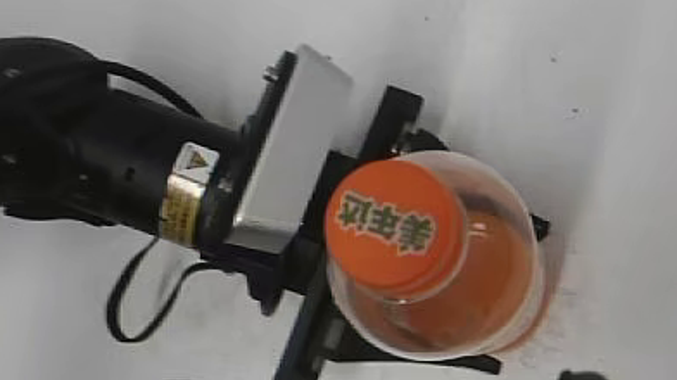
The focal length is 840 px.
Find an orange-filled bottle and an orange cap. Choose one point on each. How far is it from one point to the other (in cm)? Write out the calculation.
Orange-filled bottle: at (430, 242), depth ≈ 18.1 cm
Orange cap: at (396, 225), depth ≈ 18.2 cm
Difference in the image plane ≈ 0.8 cm
Depth difference = 18.2 - 18.1 = 0.1 cm
Straight-line distance = √(difference in the image plane² + depth difference²) = √(0.8² + 0.1²) = 0.8 cm
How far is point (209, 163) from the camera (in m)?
0.345
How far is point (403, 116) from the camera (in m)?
0.375
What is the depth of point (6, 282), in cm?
47.0
